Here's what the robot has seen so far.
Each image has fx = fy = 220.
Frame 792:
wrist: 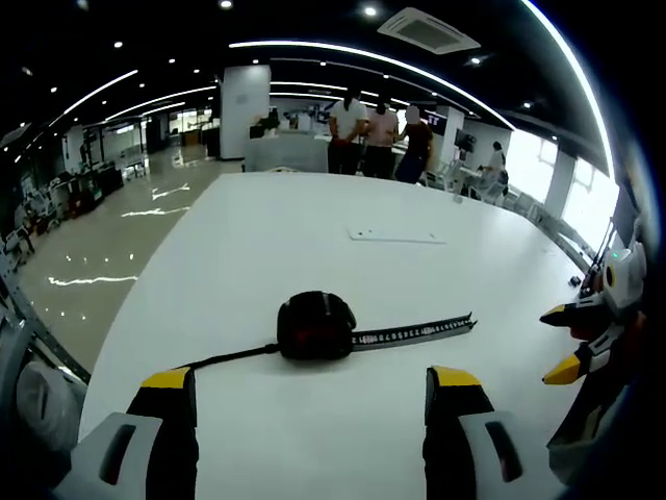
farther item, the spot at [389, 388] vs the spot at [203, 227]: the spot at [203, 227]
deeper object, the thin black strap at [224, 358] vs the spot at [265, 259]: the spot at [265, 259]
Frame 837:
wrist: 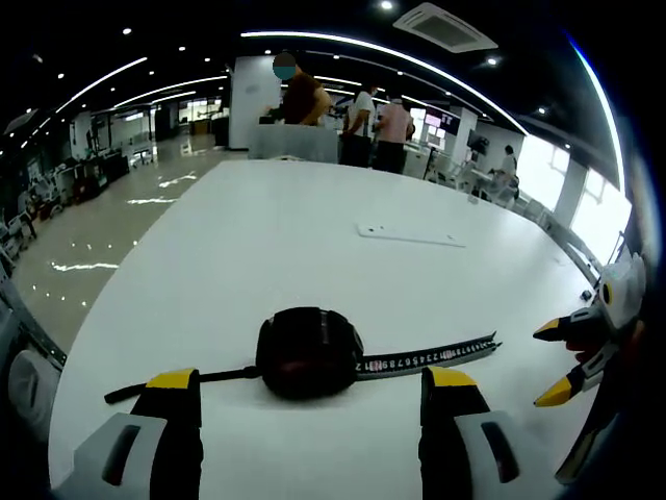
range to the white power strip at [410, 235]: 46.2 cm
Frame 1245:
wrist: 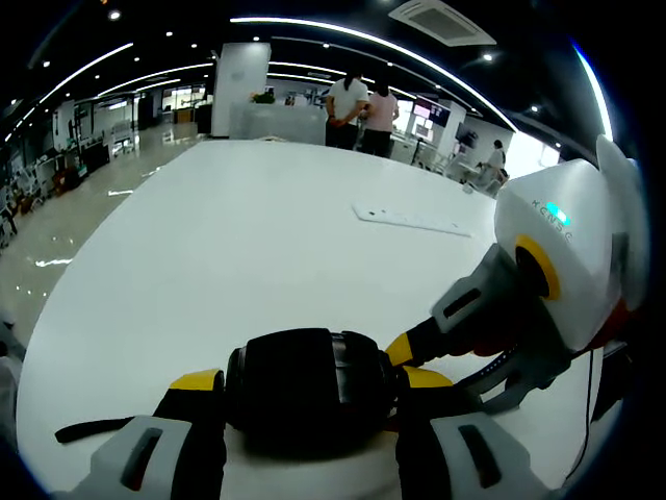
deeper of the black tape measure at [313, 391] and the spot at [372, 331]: the spot at [372, 331]
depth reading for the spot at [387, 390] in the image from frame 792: 22.5 cm
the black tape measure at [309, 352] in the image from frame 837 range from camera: 14.5 cm
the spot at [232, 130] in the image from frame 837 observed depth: 450.2 cm
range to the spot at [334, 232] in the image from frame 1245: 30.4 cm
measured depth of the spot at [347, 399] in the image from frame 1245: 6.7 cm
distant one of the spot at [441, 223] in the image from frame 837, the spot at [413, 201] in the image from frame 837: the spot at [413, 201] in the image from frame 837
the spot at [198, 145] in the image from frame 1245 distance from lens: 59.8 cm
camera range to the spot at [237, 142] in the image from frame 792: 475.0 cm
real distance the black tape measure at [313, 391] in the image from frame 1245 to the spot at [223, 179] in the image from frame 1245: 42.5 cm
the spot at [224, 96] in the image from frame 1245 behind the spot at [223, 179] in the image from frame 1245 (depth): 342.9 cm
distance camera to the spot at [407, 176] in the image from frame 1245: 68.7 cm
